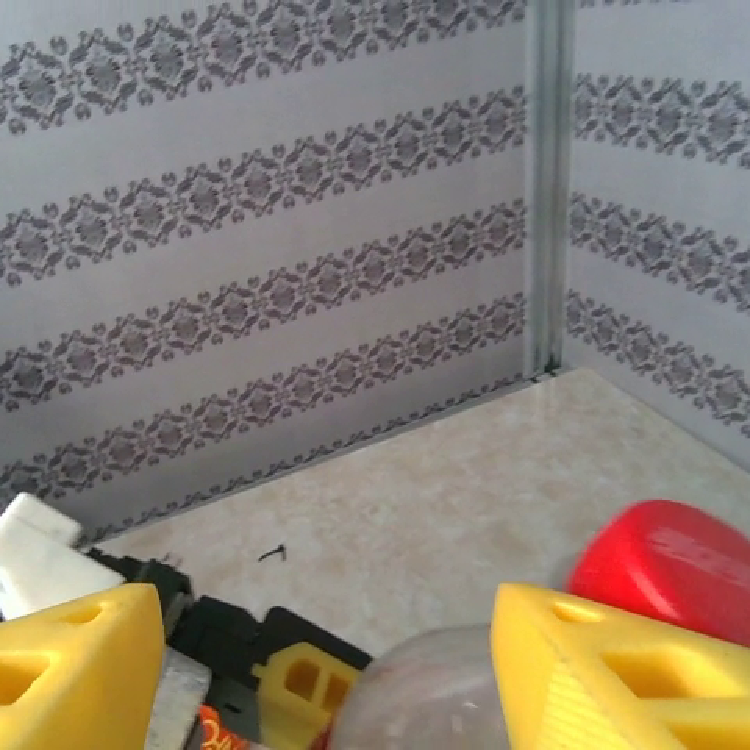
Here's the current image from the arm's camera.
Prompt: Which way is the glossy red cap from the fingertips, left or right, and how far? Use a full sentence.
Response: The left/right displacement of the glossy red cap relative to the tool tip is 4.8 centimetres right.

